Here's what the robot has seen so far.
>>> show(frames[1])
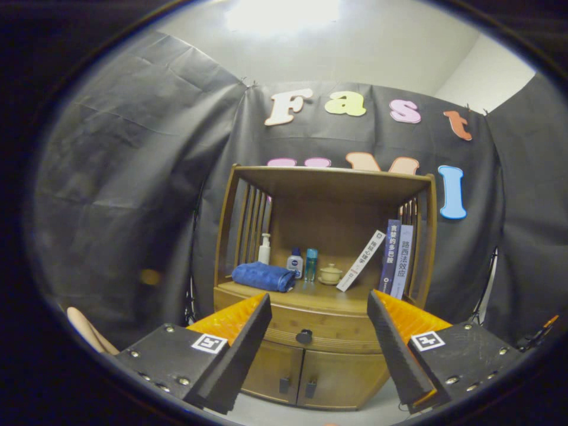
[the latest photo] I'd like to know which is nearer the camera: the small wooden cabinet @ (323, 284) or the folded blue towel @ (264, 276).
the folded blue towel
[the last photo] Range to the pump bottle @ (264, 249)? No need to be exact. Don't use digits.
seventy-three centimetres
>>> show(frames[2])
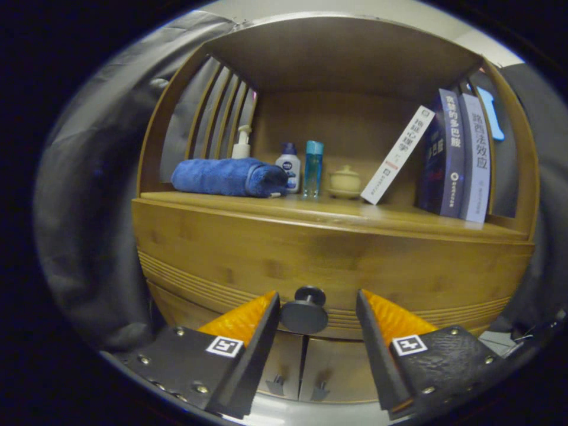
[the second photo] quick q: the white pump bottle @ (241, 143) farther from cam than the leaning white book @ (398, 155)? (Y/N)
Y
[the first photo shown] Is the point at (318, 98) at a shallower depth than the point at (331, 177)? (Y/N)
N
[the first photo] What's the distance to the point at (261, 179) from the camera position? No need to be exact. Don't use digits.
sixty-four centimetres
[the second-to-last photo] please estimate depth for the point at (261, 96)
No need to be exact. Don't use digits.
one hundred twenty-six centimetres
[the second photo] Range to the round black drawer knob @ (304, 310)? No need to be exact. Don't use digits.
twelve centimetres
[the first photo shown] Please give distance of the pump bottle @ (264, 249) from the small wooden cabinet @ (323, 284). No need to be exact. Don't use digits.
twenty-seven centimetres
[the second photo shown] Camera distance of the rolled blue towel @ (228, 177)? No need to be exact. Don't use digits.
twenty-five centimetres
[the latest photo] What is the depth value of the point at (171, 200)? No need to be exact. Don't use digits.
twenty-one centimetres
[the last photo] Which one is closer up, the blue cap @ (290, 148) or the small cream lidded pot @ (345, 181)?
the small cream lidded pot
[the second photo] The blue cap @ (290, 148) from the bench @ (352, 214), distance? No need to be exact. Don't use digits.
thirty-four centimetres
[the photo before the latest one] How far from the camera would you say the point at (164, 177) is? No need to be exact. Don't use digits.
seventy-two centimetres
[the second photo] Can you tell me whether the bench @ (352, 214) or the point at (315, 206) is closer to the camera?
the bench @ (352, 214)
